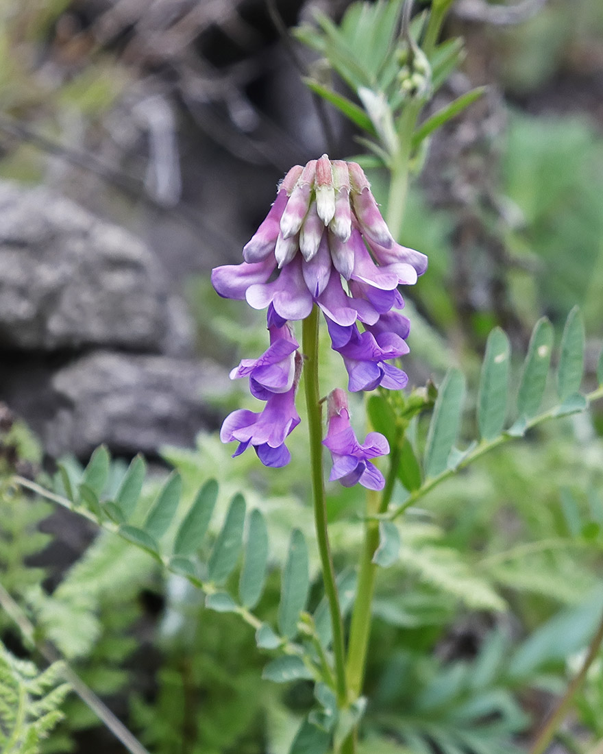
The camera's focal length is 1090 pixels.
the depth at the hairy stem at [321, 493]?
approx. 18.6 centimetres

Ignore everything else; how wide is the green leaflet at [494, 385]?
approx. 0.6 centimetres

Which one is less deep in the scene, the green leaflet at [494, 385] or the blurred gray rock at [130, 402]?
the green leaflet

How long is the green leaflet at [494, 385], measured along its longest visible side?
approx. 2.4 centimetres

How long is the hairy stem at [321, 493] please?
approx. 6.7 centimetres

